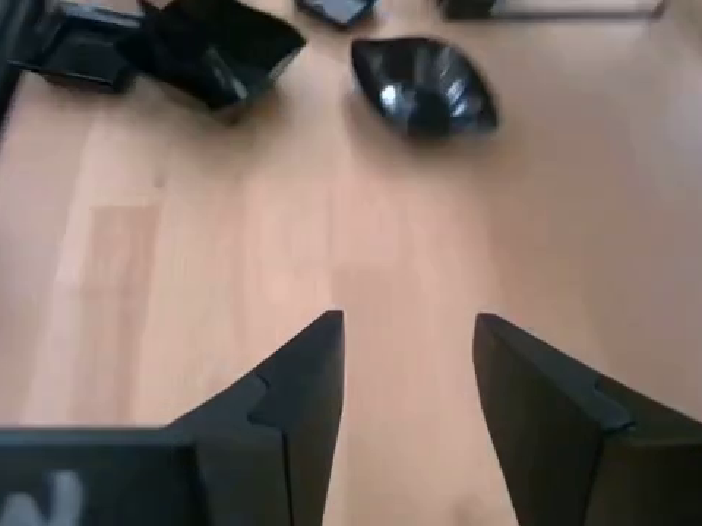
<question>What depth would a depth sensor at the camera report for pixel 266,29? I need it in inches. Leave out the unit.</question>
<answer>12.2</answer>
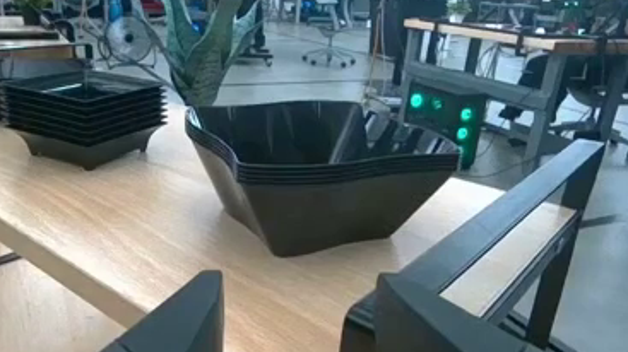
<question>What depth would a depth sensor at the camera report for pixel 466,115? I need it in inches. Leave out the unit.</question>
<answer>132.8</answer>
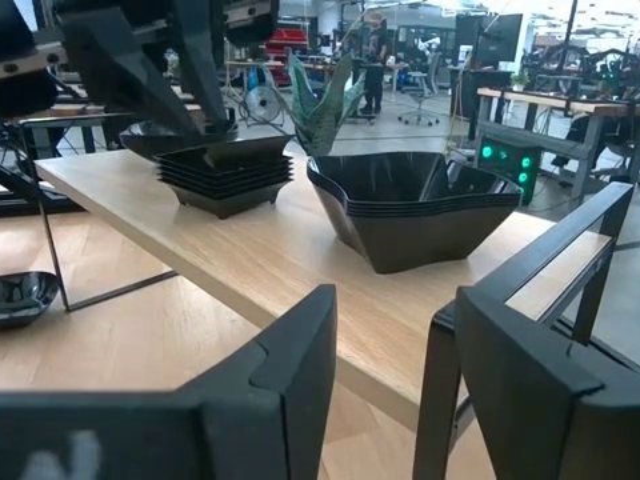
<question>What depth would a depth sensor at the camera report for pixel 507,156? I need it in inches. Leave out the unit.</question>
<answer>126.2</answer>
